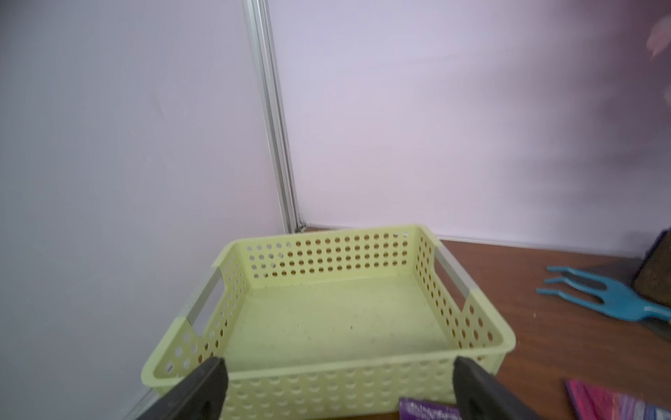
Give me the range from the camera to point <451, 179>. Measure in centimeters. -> 45.8 centimeters from the camera.
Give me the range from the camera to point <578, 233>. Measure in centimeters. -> 42.3 centimeters from the camera.
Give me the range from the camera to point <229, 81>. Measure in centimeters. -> 38.5 centimeters from the camera.
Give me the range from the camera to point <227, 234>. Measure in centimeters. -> 41.1 centimeters from the camera.
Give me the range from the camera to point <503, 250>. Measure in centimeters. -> 40.4 centimeters from the camera.
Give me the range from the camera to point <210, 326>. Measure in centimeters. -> 25.9 centimeters from the camera.
